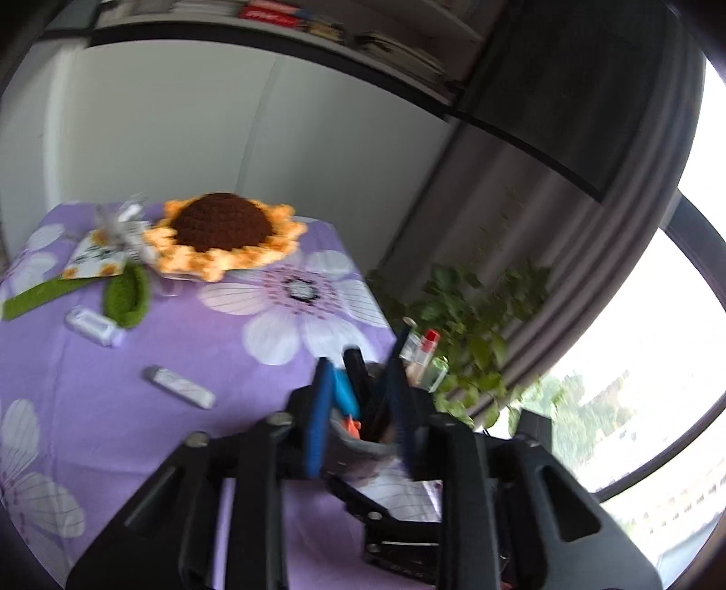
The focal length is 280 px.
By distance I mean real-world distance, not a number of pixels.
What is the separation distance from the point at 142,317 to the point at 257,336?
0.414 ft

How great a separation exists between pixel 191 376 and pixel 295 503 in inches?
5.61

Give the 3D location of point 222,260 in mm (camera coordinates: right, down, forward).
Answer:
(-144, -37, 255)

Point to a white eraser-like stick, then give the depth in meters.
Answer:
(179, 386), 0.190 meters

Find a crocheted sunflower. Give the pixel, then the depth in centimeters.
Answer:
(223, 238), 27.1 centimeters

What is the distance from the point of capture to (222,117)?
45.7 centimetres

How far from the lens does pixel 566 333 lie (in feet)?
1.764

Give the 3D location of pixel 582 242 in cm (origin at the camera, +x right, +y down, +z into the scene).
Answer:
(50.3, -12.6, 49.1)

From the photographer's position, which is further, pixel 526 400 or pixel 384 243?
pixel 384 243

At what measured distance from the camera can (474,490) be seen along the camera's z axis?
1.90 inches

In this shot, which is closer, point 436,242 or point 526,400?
point 526,400

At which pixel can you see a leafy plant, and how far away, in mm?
(477, 318), 630 mm

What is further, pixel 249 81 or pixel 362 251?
pixel 362 251

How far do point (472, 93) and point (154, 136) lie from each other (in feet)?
2.760

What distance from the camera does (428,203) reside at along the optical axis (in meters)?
0.880

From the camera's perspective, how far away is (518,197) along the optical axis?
0.615 metres

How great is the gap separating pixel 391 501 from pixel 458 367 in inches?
19.86

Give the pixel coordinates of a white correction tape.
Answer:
[93,325]

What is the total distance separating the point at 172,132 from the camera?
420mm

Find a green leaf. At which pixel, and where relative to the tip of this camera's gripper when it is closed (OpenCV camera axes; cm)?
[129,300], offset (-23.9, -3.1, 7.9)

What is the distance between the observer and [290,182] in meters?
0.654

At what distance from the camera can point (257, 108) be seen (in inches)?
18.88
